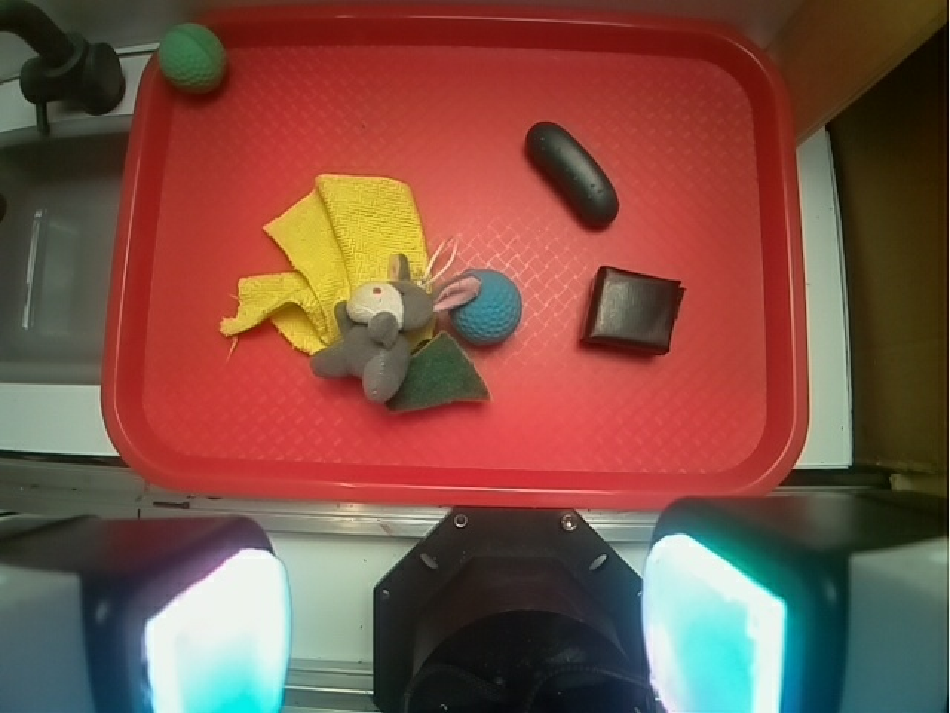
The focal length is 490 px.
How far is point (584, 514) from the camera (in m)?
0.28
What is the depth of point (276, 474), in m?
0.27
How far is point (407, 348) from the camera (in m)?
0.25
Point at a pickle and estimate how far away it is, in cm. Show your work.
Position in the image: (572, 174)
Edge pixels: (533, 127), (612, 220)
Size in the image = sqrt((612 - 533)^2 + (220 - 127)^2) = 122 px
Real size: about 7.2 cm
Depth = focal length * real size / size in the image = 490 * 7.2 / 122 = 28.9 cm
